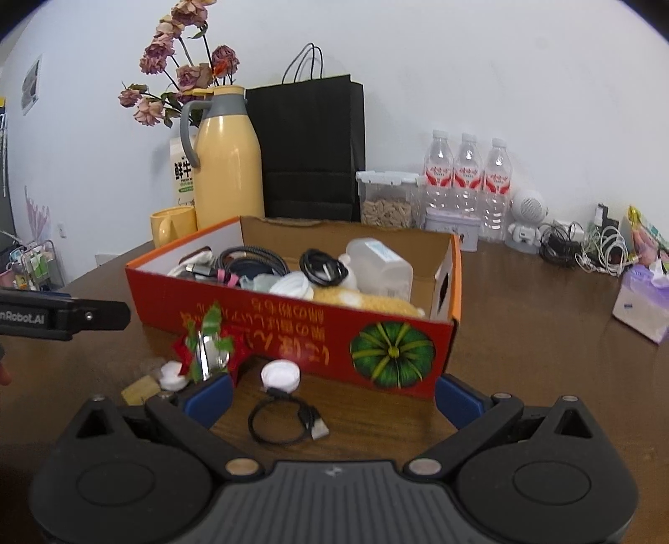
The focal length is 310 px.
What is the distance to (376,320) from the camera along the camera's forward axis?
198 mm

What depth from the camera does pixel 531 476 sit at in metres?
0.046

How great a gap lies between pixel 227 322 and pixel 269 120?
51.2 centimetres

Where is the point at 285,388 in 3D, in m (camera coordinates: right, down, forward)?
(-0.037, 0.064, 0.224)

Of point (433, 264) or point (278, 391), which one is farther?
point (433, 264)

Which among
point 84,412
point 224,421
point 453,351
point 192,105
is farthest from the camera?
point 192,105

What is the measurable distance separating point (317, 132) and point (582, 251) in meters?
0.602

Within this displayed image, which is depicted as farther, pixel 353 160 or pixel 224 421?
pixel 353 160

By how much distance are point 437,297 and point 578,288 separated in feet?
0.987

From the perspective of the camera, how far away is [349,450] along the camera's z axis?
0.595ft

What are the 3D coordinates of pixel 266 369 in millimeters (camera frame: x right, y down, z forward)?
(-55, 53, 237)

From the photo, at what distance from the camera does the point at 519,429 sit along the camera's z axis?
0.076 metres

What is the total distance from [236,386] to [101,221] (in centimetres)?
126.2

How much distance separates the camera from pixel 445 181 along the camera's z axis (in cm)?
56.6

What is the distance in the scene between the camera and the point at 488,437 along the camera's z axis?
0.213ft

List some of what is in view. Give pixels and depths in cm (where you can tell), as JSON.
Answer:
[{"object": "coiled black cable", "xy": [284, 421]}, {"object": "white cap", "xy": [280, 375], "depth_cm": 23.2}, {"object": "red cardboard box", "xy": [314, 335], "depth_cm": 22.3}]

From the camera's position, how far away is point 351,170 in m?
0.557

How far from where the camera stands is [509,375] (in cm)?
23.7
